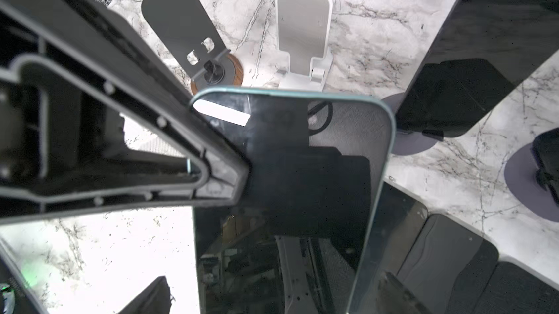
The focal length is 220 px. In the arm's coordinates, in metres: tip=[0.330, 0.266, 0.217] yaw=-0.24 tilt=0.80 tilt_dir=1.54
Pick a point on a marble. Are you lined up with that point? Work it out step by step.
Marble: pixel (88, 260)
Spot straight below the gripper: (273, 280)
Error right in the picture ~ -0.322 m
Error up in the picture ~ -0.009 m, ignoring height (the point only appears above the landing spot because of the viewpoint)
Picture right, in the arm's axes = (cos(yaw), sin(yaw)) = (cos(-0.24), sin(-0.24)) = (0.971, -0.238)
Picture up, in the arm's axes = (-sin(yaw), cos(yaw)) = (0.238, 0.971)
Move = error right * picture right + error up * picture up = -0.322 * (0.971, -0.238) + (-0.009) * (0.238, 0.971) = (-0.315, 0.068) m
Target = tip + move = (0.330, 0.266) + (-0.315, 0.068) = (0.015, 0.334) m
Length of the move = sqrt((-0.315)**2 + 0.068**2) = 0.322 m
Lined up (within 0.02 m)? 0.322 >= 0.02, so no
